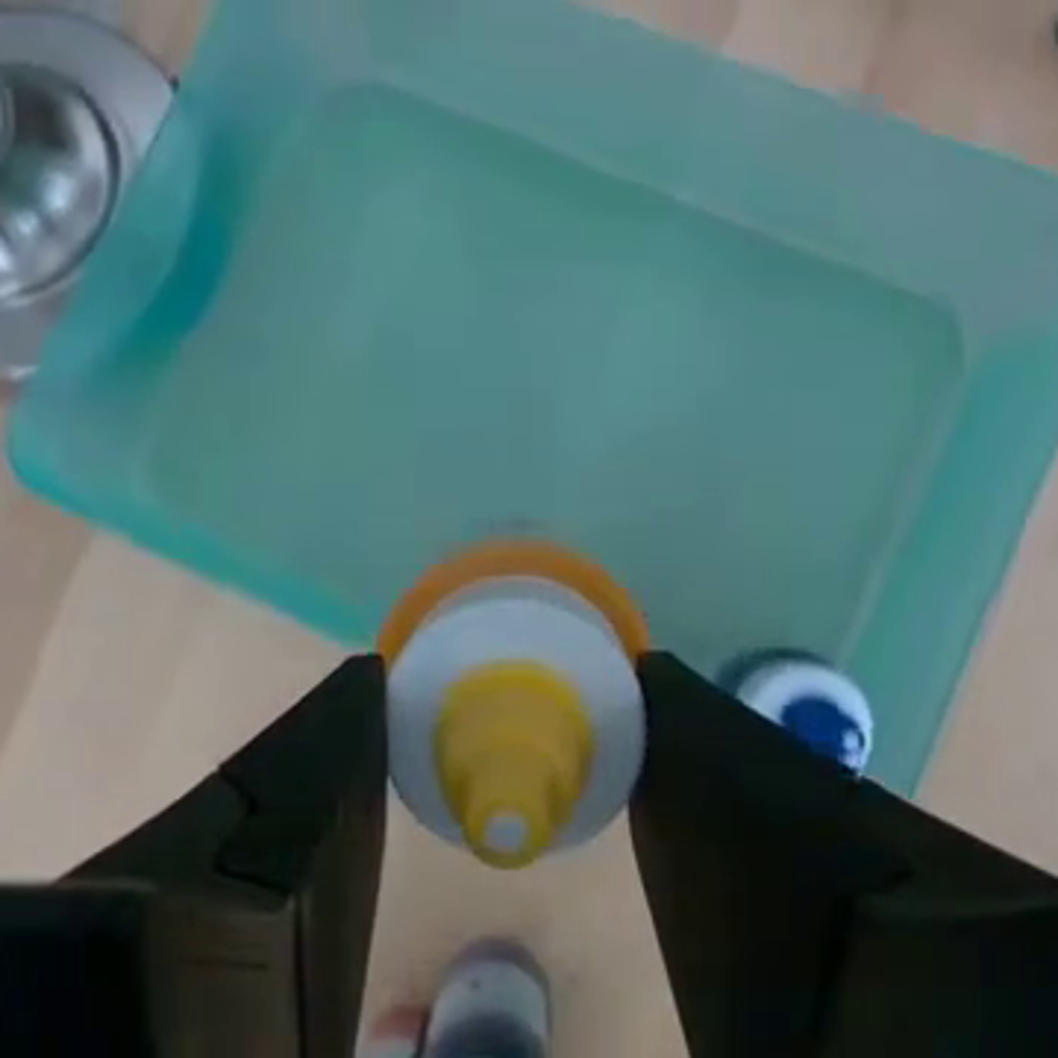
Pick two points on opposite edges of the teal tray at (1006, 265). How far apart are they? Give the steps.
Real size ≈ 29.8 cm
Edge pixels: (126, 203), (1022, 525)
Size in pixels = √((1022 − 126)² + (525 − 203)²) = 952 px
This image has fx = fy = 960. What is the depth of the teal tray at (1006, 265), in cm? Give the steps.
Depth = focal length × real size / size in pixels = 960 × 29.8 / 952 = 30.1 cm
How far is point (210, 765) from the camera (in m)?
0.315
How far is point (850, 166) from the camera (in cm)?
32.0
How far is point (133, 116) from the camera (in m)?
0.309
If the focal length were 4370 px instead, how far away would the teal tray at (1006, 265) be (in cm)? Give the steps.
Depth = focal length × real size / size in pixels = 4370 × 29.8 / 952 = 136.8 cm
